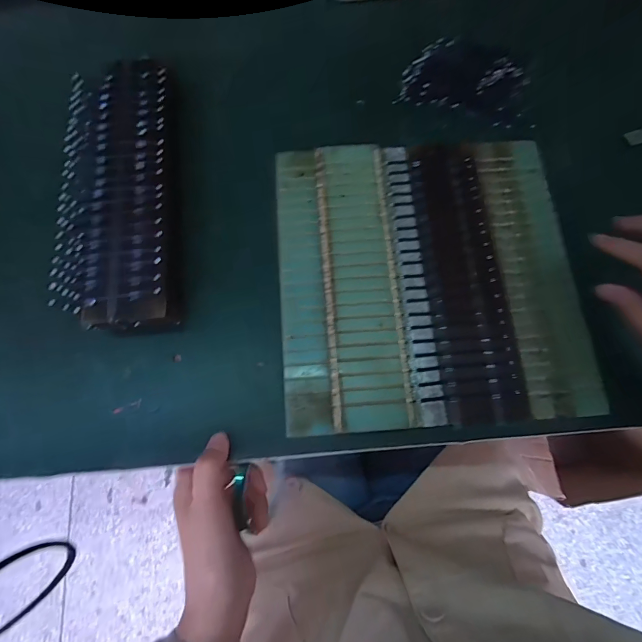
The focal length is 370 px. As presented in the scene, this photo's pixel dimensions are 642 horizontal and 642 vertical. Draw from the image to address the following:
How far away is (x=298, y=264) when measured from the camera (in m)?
0.33

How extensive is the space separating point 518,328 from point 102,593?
1.12 meters

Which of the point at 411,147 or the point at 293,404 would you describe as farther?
the point at 411,147

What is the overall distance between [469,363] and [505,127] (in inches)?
9.84

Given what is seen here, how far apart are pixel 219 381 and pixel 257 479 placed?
93 millimetres

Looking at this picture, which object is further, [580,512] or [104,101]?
[580,512]

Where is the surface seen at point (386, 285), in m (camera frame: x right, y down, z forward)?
(0.057, -0.031, 0.322)

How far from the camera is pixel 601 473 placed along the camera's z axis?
738 millimetres

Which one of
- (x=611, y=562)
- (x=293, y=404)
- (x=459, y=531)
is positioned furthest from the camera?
(x=611, y=562)

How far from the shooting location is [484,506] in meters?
0.44

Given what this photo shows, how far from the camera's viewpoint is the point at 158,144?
33.3cm

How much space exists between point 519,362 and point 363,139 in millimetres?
255

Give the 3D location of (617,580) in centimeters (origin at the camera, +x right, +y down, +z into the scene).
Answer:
(73.9, 64.6, 92.3)

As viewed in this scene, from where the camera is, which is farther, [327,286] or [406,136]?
[406,136]

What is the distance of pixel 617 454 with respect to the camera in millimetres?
762

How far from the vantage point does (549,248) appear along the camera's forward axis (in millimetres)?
339

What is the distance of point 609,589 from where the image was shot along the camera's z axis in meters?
0.92

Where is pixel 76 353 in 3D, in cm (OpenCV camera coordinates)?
(-20.5, 2.7, 31.2)

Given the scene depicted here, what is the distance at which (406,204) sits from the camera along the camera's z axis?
1.146ft

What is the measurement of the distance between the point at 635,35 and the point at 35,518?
1.48 m

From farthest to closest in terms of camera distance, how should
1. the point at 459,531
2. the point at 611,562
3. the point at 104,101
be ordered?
the point at 611,562 > the point at 459,531 > the point at 104,101

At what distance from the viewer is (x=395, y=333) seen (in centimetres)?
31.0

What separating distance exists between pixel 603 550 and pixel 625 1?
114.9cm
